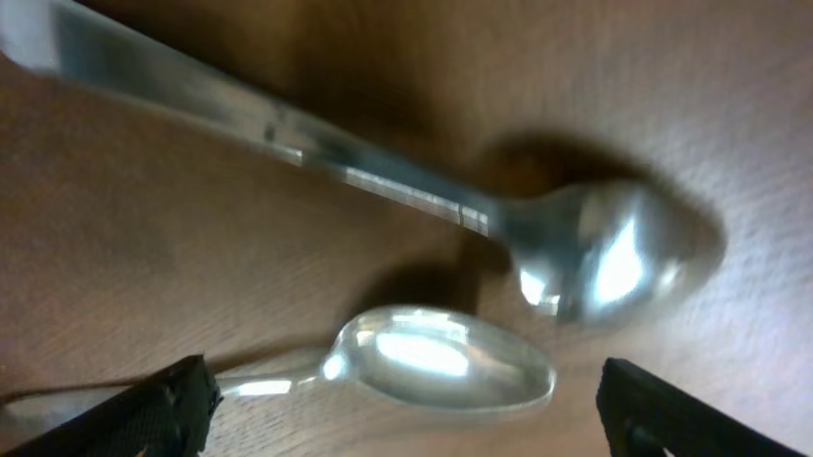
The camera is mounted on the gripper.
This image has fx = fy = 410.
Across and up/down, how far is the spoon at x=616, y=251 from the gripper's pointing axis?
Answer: 5.6 cm right, then 2.1 cm up.
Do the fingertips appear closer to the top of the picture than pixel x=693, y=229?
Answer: No.
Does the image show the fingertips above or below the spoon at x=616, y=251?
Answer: Below.
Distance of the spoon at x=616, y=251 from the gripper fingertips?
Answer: 6.4 cm.
